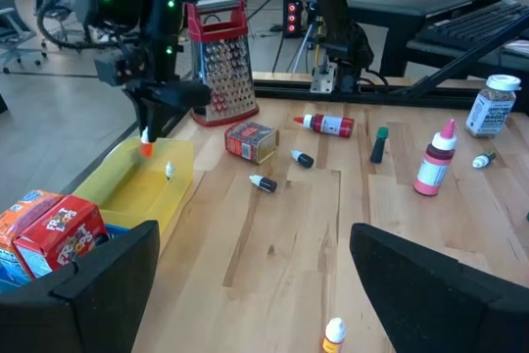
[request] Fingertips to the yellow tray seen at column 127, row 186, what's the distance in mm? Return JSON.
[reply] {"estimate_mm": 412}
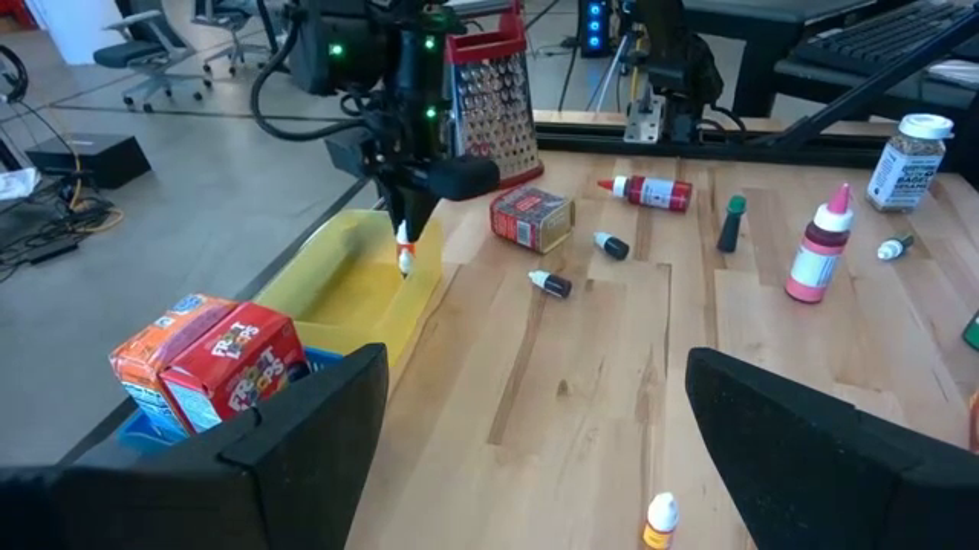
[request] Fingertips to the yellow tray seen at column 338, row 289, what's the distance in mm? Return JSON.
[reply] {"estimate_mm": 413}
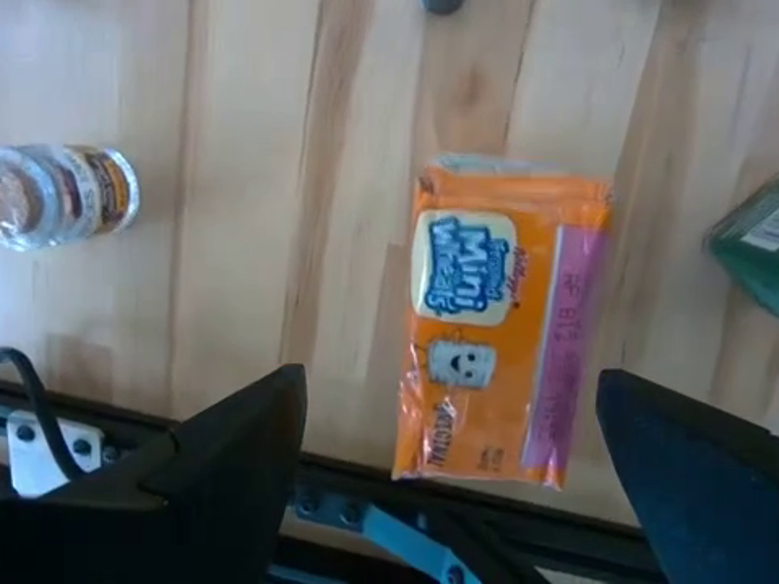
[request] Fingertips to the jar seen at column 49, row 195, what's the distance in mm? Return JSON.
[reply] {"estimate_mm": 175}
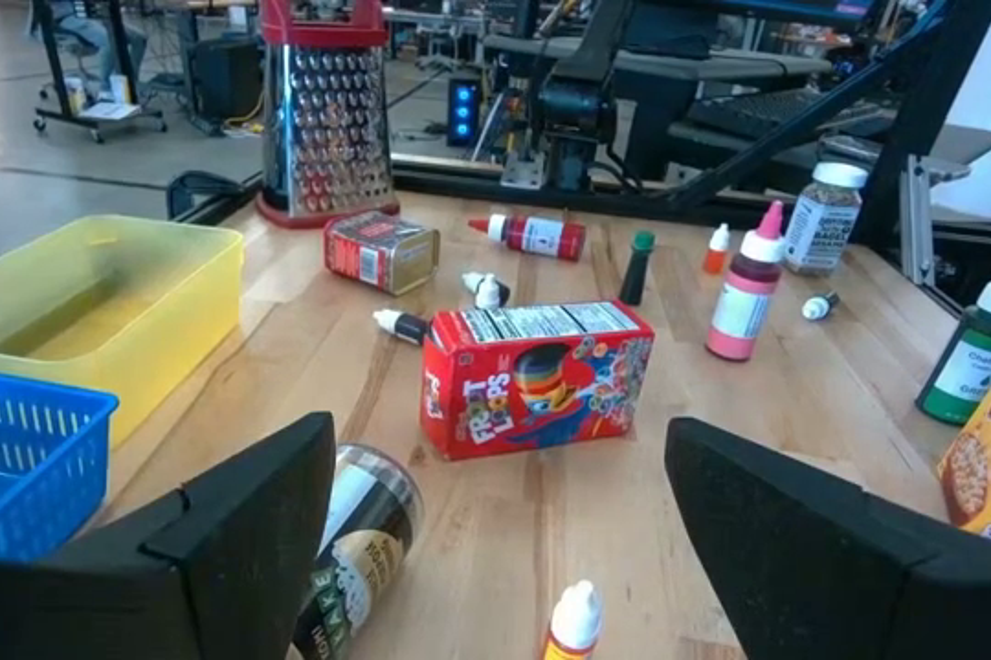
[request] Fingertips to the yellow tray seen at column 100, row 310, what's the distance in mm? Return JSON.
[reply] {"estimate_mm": 373}
